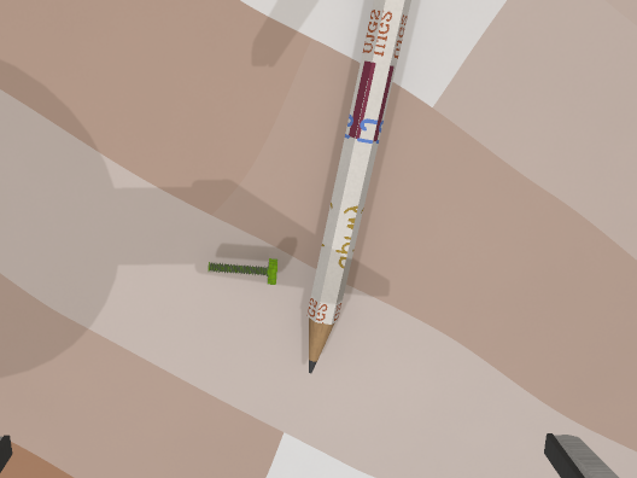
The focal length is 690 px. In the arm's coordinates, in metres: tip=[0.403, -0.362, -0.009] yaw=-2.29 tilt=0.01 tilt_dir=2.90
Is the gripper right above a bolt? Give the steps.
Bolt: at (249, 269)
Going straight down, the gripper lands at: (272, 317)
Error right in the picture ≈ -0.006 m
Error up in the picture ≈ 0.016 m
Picture right, in the arm's axes = (cos(yaw), sin(yaw)) = (cos(-2.29), sin(-2.29)) = (-0.659, -0.752)
Picture up, in the arm's axes = (-sin(yaw), cos(yaw)) = (0.752, -0.659)
Move = error right × picture right + error up × picture up = -0.006 × (-0.659, -0.752) + 0.016 × (0.752, -0.659) = (0.016, -0.006) m
Target = tip + move = (0.403, -0.362) + (0.016, -0.006) = (0.419, -0.368) m
Length of the move = √(0.016² + (-0.006)²) = 0.017 m
Lined up (within 0.02 m)? 0.017 < 0.02, so yes
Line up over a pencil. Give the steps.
Pencil: at (355, 168)
Going straight down, the gripper lands at: (272, 317)
Error right in the picture ≈ 0.021 m
Error up in the picture ≈ 0.044 m
Picture right, in the arm's axes = (cos(yaw), sin(yaw)) = (cos(-2.29), sin(-2.29)) = (-0.659, -0.752)
Picture up, in the arm's axes = (-sin(yaw), cos(yaw)) = (0.752, -0.659)
Move = error right × picture right + error up × picture up = 0.021 × (-0.659, -0.752) + 0.044 × (0.752, -0.659) = (0.019, -0.045) m
Target = tip + move = (0.403, -0.362) + (0.019, -0.045) = (0.422, -0.407) m
Length of the move = √(0.019² + (-0.045)²) = 0.049 m
Lined up already (within 0.02 m)? 0.049 ≥ 0.02, so no
